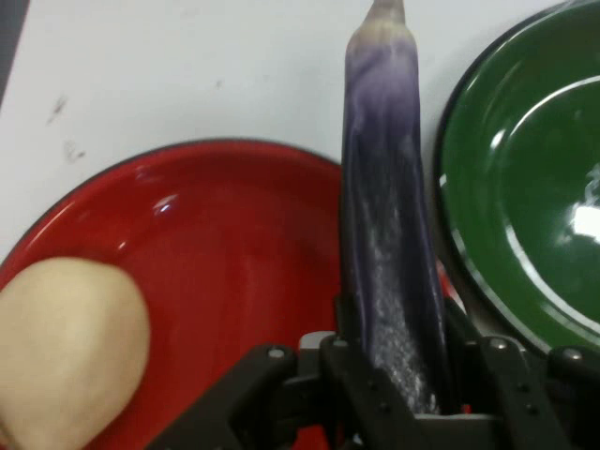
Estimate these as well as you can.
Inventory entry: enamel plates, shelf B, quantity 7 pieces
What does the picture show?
A robot gripper holds a purple eggplant above a white table with a red plate holding a pale, rounded item and an empty green plate.
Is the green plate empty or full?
The part of the green plate in view is empty.
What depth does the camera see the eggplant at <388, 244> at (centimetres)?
17.0
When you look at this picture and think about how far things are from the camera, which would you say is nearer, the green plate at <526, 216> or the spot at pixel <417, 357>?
spot at pixel <417, 357>
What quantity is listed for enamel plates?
7 pieces
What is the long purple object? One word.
Eggplant
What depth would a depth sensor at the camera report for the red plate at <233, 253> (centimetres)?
30.6
